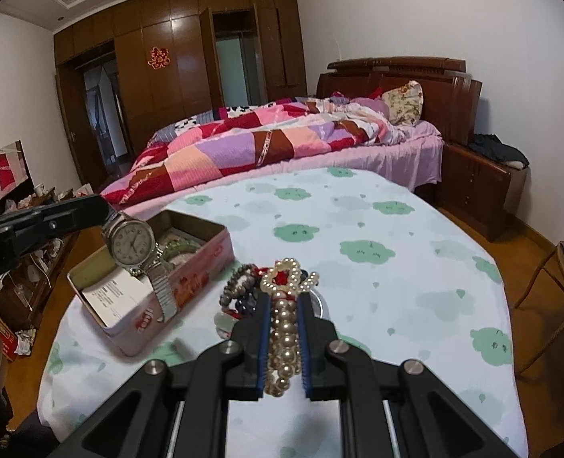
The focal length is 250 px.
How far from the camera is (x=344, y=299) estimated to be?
24.1 cm

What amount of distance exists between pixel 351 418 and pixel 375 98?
6.658 ft

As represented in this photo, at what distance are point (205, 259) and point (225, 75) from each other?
4.06 m

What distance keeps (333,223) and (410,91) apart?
164.2cm

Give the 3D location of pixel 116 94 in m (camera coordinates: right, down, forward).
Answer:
(-3.127, -2.598, 3.352)

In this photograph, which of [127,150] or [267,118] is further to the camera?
[127,150]

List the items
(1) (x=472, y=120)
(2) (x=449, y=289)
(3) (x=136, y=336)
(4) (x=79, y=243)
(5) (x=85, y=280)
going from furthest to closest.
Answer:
(4) (x=79, y=243)
(1) (x=472, y=120)
(5) (x=85, y=280)
(2) (x=449, y=289)
(3) (x=136, y=336)

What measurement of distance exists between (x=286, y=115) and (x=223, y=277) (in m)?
1.27

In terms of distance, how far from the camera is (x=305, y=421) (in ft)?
0.45

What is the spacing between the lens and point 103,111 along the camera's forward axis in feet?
10.96

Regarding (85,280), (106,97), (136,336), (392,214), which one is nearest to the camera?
(136,336)

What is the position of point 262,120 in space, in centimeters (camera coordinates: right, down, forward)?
(-10.5, -59.9, 126.4)

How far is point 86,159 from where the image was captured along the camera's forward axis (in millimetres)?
2614

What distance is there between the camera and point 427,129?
1.33m

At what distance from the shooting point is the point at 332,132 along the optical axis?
120.2 centimetres

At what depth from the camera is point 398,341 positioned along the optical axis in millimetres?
185

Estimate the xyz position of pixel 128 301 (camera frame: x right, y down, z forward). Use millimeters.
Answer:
(-192, 88, 253)

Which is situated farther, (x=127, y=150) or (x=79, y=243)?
(x=127, y=150)

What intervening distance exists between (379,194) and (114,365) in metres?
0.46

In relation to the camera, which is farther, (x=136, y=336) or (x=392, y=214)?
(x=392, y=214)

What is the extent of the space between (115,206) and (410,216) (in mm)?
1033

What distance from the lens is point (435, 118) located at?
1.32 m

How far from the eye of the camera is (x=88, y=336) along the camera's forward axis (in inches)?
7.97
